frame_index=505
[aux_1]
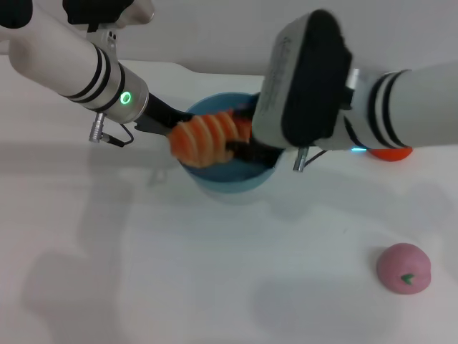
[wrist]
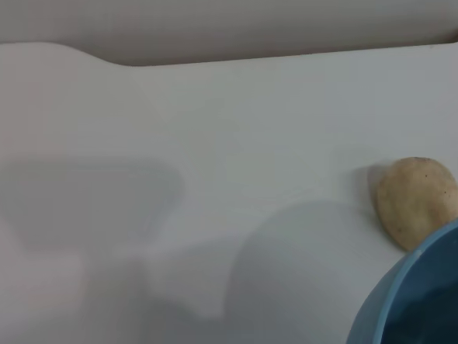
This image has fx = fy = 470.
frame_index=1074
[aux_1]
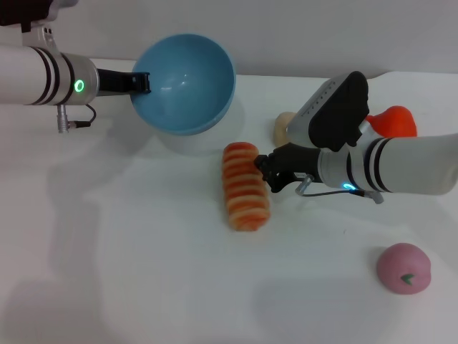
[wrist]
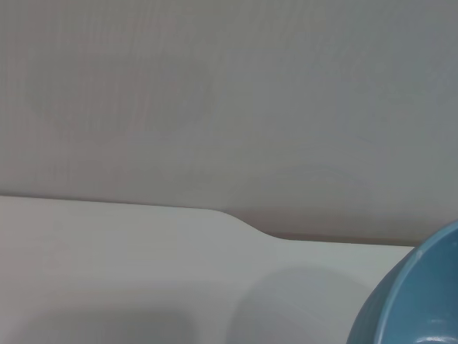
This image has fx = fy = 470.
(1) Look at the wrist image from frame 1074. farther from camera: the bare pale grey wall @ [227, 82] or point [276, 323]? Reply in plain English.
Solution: Point [276, 323], it's more distant.
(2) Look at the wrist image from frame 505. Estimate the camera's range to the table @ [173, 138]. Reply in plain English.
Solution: It's roughly 304 mm from the lens.
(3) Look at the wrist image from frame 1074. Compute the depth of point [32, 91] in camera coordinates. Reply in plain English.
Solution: 256 mm, roughly.
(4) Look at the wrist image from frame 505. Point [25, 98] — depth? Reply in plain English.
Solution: It's roughly 285 mm from the lens.
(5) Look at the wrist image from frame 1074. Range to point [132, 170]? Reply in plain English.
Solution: Maybe 314 mm.
